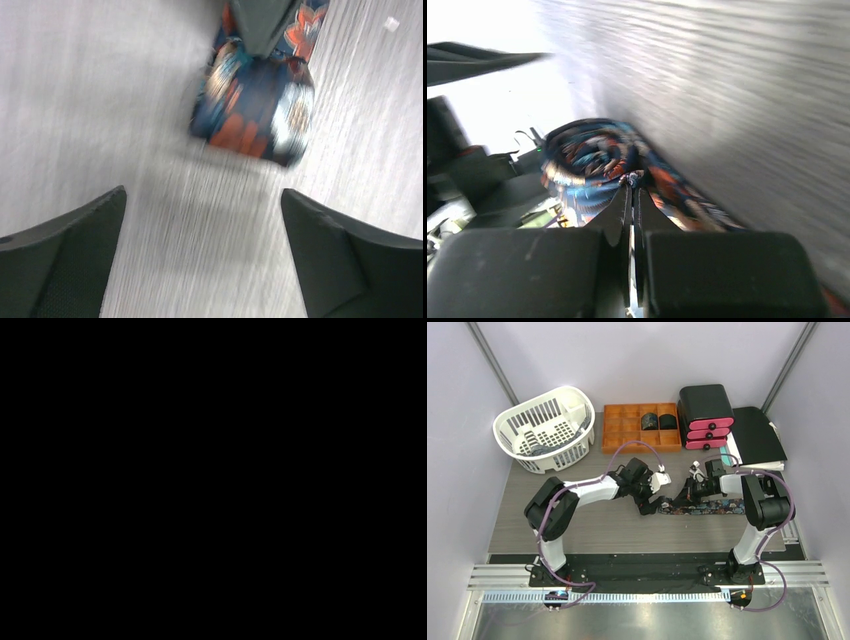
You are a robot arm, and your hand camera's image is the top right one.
point (x=679, y=145) depth ... 123 mm.
3D distance between the roll @ (x=592, y=168) and point (x=459, y=200) ... 120 mm.
closer to camera (point (x=628, y=204) vs point (x=576, y=197)) ... Point (x=628, y=204).
depth at point (x=630, y=76) ... 132 mm.
direct distance point (x=628, y=204)–point (x=576, y=197) ... 44 mm.
